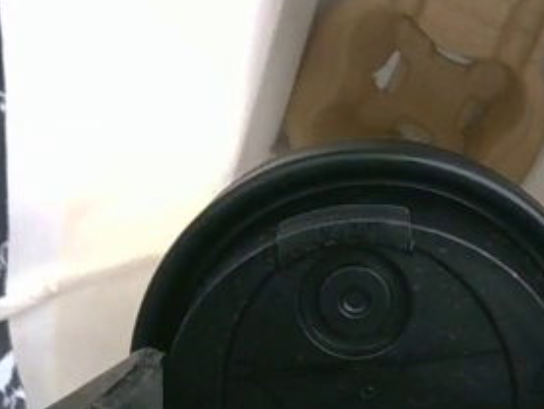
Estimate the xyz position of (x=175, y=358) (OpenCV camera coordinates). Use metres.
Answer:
(-0.015, 0.025, 0.141)

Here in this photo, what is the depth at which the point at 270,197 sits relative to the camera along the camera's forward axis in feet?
0.458

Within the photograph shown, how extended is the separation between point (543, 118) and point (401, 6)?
57 mm

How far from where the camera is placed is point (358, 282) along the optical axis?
13.5 cm

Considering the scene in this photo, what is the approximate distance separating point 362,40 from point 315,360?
153 millimetres

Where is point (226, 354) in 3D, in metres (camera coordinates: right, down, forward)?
(-0.007, 0.024, 0.140)

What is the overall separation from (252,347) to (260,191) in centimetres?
2.5

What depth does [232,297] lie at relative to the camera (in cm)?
13.8

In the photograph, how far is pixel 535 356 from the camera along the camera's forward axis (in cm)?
13.3

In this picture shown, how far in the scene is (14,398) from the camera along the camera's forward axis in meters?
0.424

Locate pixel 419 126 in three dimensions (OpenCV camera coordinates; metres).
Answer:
(0.048, -0.025, 0.272)

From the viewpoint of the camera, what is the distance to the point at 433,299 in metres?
0.134

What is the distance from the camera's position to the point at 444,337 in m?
0.135

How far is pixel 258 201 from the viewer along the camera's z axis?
0.140 meters

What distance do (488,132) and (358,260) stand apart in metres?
0.148

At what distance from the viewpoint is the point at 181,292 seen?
14.4 cm
